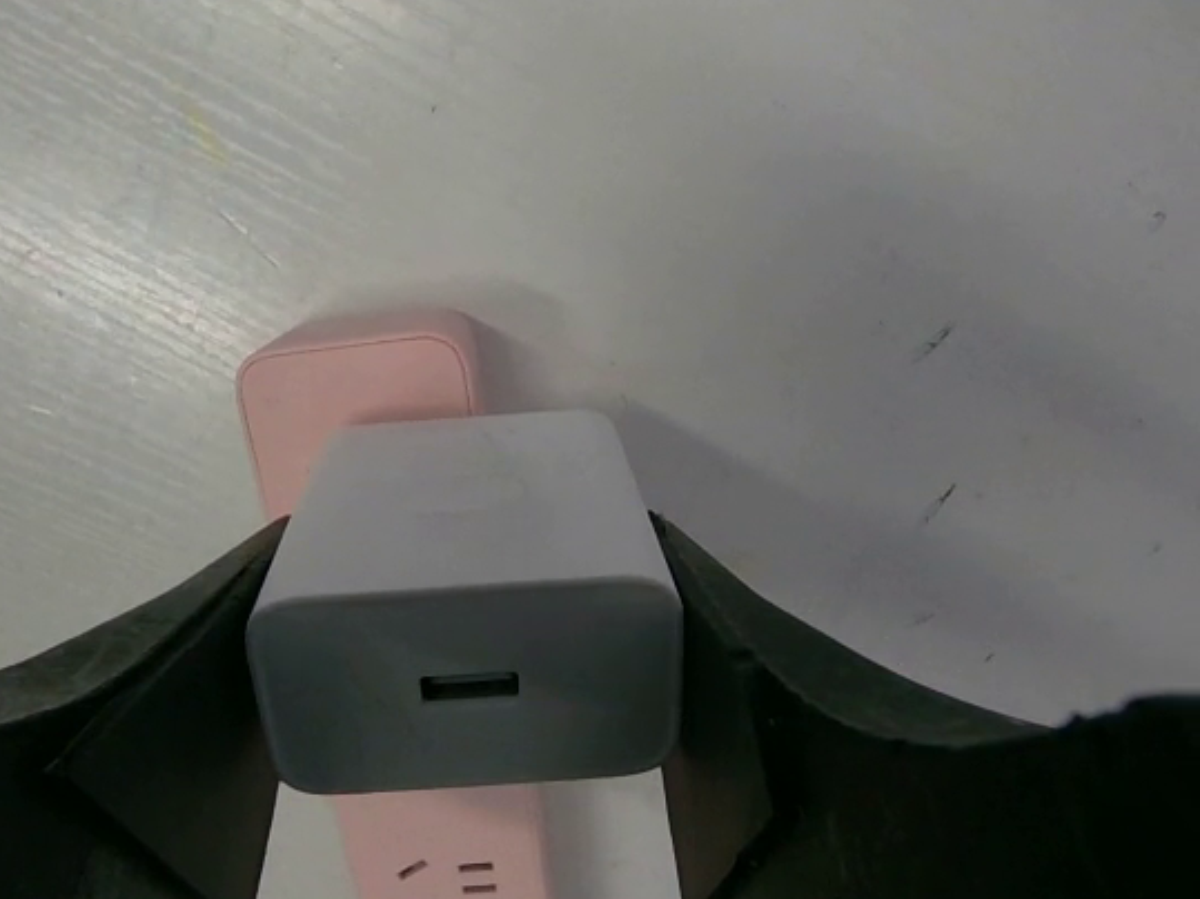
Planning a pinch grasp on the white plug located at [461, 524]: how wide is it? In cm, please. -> approx. 5.1 cm
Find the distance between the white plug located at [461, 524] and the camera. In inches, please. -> approx. 4.7 in
